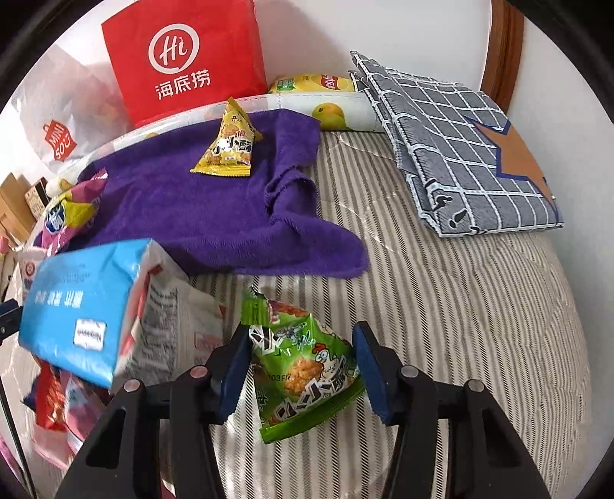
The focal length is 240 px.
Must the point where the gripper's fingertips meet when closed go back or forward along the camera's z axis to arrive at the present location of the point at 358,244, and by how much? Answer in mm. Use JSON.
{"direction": "forward", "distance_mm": 31}

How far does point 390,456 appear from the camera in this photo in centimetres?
9.5

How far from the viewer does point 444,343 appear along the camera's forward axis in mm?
131

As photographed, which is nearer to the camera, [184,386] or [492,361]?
[184,386]

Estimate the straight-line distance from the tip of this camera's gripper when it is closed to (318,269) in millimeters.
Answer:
47

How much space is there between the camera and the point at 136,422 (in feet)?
0.145

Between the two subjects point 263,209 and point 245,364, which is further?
point 263,209

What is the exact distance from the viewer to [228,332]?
0.143m

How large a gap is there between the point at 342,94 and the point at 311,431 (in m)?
0.353

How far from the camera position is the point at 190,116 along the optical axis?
0.791 feet

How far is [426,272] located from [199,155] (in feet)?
0.894

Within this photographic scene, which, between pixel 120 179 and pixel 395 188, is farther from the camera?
pixel 120 179

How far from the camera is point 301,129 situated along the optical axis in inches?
8.94

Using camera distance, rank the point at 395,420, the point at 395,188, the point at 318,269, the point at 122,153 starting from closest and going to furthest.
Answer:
the point at 395,420 < the point at 318,269 < the point at 395,188 < the point at 122,153

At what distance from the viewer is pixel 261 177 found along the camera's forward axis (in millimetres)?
205

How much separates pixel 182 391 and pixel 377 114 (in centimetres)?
31.6

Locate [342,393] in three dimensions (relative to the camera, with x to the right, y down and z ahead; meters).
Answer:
(0.018, 0.058, 0.096)

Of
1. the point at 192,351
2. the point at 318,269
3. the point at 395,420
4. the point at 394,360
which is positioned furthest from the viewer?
the point at 318,269

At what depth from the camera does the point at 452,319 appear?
139mm

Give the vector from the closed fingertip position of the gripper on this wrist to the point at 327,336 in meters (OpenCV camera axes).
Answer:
(0.009, -0.007, -0.031)

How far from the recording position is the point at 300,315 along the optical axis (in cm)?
10.0

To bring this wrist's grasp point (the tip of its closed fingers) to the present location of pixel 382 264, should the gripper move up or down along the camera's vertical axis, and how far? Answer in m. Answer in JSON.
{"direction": "up", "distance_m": 0.039}

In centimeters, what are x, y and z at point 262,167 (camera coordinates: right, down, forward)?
(-4.0, -9.7, 21.4)

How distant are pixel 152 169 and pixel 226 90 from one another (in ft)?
0.496

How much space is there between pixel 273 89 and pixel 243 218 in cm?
24.9

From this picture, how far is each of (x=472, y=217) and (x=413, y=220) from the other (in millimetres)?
54

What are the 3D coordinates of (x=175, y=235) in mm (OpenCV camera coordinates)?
(-110, -27, 181)
